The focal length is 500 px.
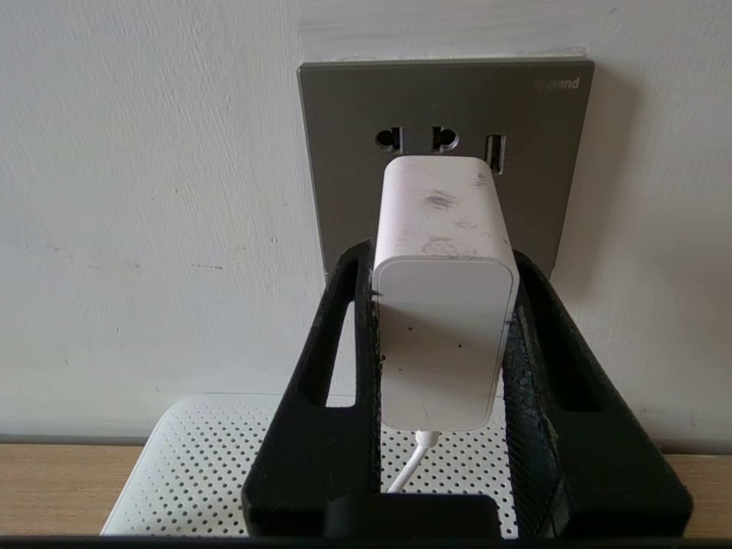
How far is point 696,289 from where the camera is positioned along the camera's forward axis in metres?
0.186

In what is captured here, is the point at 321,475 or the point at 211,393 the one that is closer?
the point at 321,475

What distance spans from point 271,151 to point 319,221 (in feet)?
0.091

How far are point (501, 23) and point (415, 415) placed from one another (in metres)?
0.108

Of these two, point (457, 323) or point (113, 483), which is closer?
point (457, 323)

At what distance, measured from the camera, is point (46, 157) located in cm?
17.4

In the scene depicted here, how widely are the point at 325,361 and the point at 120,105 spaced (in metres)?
0.121

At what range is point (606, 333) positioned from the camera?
8.06 inches

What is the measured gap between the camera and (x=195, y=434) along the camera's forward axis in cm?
22.4

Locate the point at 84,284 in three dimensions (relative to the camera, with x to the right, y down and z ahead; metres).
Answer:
(-0.115, 0.004, 0.208)

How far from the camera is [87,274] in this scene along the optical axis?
204mm

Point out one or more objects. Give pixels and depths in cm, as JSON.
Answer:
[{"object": "adapter", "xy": [441, 321], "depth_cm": 10.6}, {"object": "dark grey wall socket", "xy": [354, 115], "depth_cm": 14.4}]

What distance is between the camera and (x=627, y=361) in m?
0.215

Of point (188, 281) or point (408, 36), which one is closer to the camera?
point (408, 36)

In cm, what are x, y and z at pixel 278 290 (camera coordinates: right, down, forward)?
(-3.5, 0.6, 20.0)

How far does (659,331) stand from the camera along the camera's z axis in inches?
7.94

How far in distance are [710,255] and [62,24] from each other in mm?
227

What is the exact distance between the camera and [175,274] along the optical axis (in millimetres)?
200
